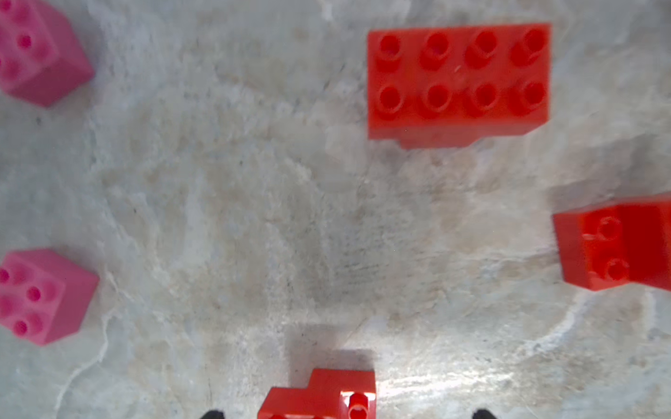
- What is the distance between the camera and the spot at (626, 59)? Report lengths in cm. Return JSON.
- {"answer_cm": 14.0}
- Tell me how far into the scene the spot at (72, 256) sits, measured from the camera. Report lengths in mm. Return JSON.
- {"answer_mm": 164}
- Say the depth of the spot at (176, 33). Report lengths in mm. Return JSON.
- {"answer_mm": 161}
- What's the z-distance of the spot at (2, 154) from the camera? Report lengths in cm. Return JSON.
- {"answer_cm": 16.9}
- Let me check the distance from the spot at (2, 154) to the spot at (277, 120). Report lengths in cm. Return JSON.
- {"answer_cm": 13.9}
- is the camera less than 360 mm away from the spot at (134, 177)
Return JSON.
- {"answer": true}
